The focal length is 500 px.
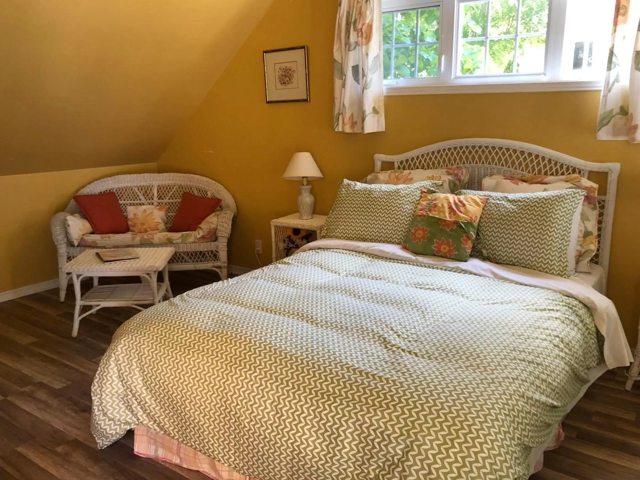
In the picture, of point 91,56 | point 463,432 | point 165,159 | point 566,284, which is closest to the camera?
point 463,432

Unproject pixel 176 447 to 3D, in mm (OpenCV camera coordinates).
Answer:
(-559, 806, 1942)

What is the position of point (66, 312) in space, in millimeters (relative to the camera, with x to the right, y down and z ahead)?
(-1823, 525, 3618)

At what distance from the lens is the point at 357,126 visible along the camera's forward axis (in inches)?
130

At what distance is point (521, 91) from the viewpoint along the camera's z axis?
2.82 metres

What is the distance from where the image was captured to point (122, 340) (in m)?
1.94

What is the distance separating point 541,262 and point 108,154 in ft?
11.4

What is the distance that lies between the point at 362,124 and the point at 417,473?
95.4 inches

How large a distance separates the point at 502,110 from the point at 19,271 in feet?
12.2

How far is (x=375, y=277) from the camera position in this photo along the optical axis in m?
2.33

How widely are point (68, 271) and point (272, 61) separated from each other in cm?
205

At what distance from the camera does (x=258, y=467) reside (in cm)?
160

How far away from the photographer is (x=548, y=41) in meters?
2.76

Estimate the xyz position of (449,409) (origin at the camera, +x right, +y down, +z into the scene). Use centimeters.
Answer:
(35, 45, 133)

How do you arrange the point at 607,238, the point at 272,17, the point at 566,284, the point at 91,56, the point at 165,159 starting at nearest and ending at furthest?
the point at 566,284
the point at 607,238
the point at 91,56
the point at 272,17
the point at 165,159

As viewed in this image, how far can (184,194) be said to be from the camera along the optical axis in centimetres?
417

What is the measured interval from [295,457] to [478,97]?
2345 millimetres

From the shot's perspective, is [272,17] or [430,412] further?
[272,17]

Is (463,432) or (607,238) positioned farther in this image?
(607,238)

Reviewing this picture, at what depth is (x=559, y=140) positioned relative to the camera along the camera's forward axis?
2.76 metres

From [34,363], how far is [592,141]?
334cm

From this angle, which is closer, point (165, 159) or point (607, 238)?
point (607, 238)

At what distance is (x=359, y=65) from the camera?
3.18m
